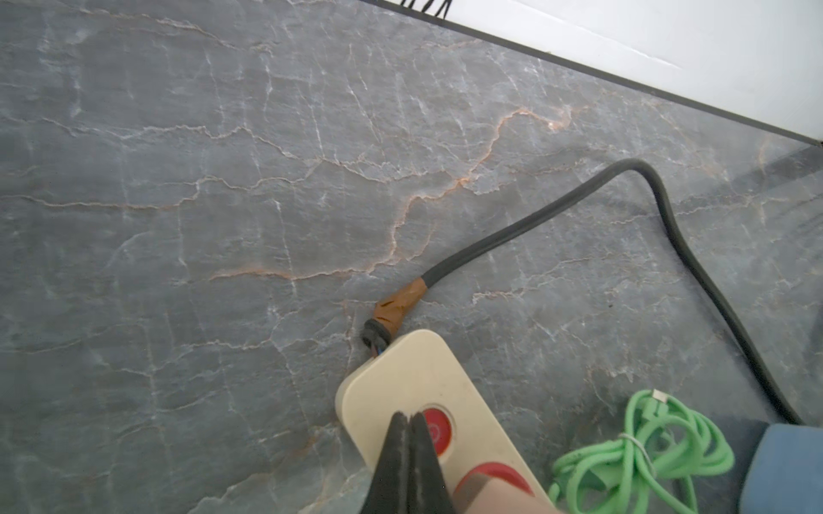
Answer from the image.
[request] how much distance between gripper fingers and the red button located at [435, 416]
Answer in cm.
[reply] 1.3 centimetres
